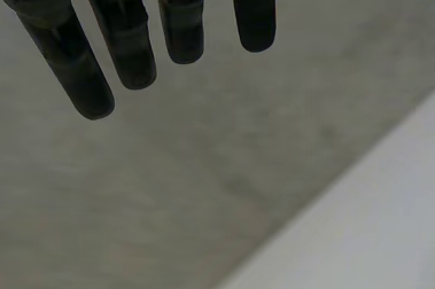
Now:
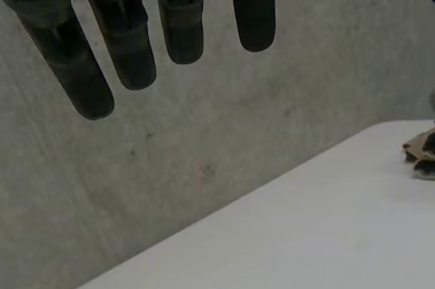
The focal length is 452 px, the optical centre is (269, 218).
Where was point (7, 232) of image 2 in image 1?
[160, 235]
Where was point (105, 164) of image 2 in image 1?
[228, 152]
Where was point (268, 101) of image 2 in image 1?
[370, 46]
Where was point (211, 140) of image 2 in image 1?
[323, 102]
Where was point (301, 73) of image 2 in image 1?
[398, 7]
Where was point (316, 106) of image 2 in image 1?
[423, 36]
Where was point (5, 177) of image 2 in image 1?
[146, 185]
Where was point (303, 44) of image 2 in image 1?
out of view
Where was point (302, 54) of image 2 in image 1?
out of view
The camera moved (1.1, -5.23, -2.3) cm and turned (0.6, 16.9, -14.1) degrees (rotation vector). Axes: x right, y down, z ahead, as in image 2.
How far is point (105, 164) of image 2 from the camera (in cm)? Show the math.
Same point in image 1: (228, 152)
Lens distortion: small
Corrected for the turn = (228, 152) rotated by (-0.6, -16.9, 14.1) degrees = (106, 127)
Disparity in y = 127 − 164 = -37 px
Pixels from centre = 127 − 218 = -91 px
Depth = (focal length × move down − pixels from centre × move ahead) ÷ disparity = (452 × (-5.23) − (-91) × (-2.3)) ÷ (-37) = (-2363.96 − 209.3) ÷ (-37) = -2573.26 ÷ (-37) = 69.5 cm
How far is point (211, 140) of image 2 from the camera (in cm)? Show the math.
Same point in image 1: (323, 102)
Lens distortion: small
Corrected for the turn = (323, 102) rotated by (-0.6, -16.9, 14.1) degrees = (216, 107)
Disparity in y = 107 − 140 = -33 px
Pixels from centre = 107 − 218 = -111 px
Depth = (focal length × move down − pixels from centre × move ahead) ÷ disparity = (452 × (-5.23) − (-111) × (-2.3)) ÷ (-33) = (-2363.96 − 255.3) ÷ (-33) = -2619.26 ÷ (-33) = 79.4 cm
